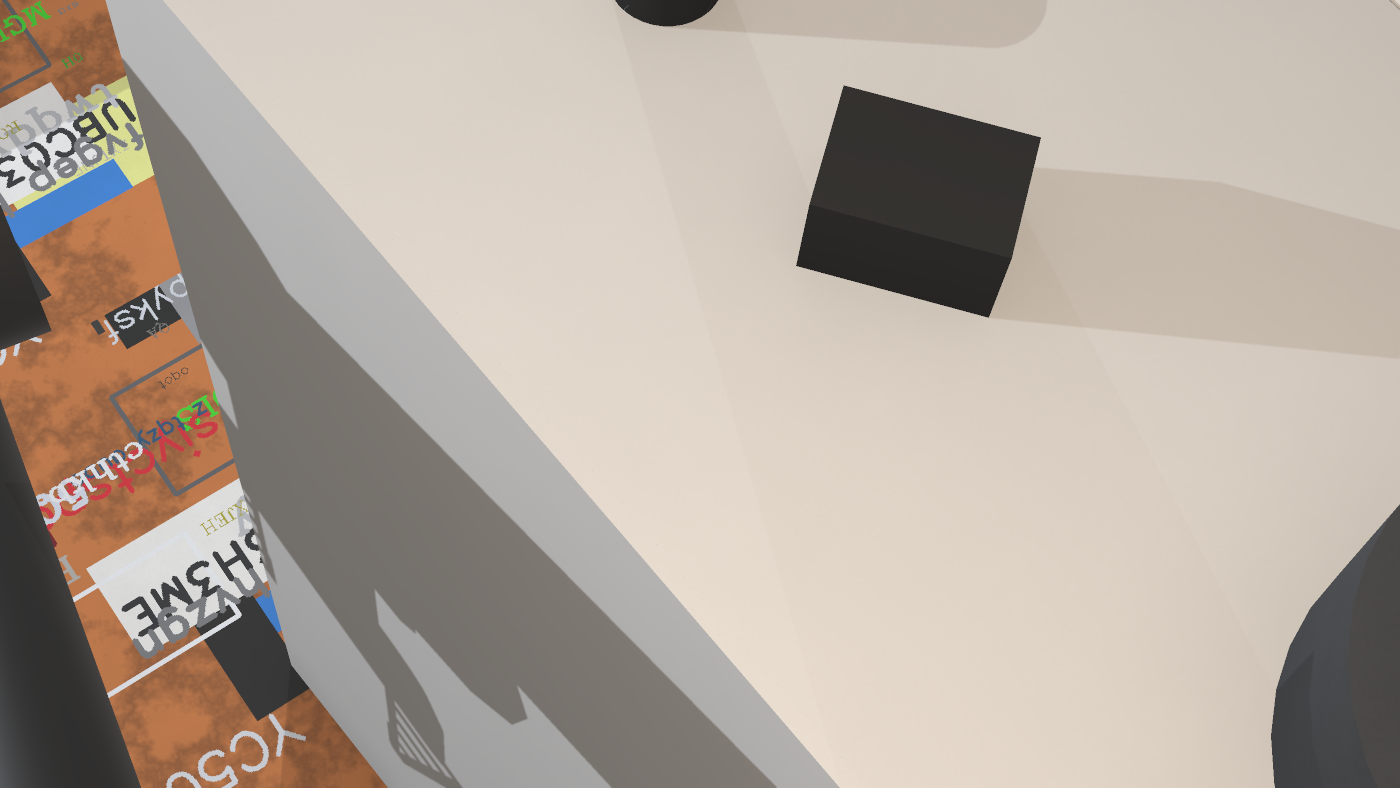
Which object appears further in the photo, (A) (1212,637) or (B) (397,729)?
(B) (397,729)

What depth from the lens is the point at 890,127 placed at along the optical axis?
48.5cm

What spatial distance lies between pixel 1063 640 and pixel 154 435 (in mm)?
655

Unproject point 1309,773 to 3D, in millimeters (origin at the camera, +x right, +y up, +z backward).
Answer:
(112, -70, -439)

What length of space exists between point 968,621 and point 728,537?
5.0 cm

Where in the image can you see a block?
[918, 201]

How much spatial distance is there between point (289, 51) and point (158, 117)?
88mm

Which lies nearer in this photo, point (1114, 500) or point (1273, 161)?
point (1114, 500)

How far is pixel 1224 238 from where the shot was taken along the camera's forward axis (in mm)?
510

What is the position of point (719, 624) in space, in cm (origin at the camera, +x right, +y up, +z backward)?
(0.4, -4.5, -46.5)

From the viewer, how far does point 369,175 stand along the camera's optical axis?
0.502m

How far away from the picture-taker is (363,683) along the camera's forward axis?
0.869 m

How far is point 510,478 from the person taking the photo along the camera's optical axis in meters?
0.517

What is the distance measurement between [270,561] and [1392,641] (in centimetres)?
53.6

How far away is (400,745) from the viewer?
886 mm

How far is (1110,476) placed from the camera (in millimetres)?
484

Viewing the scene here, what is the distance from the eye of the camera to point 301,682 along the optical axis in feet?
3.286

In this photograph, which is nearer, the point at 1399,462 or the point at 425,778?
the point at 1399,462
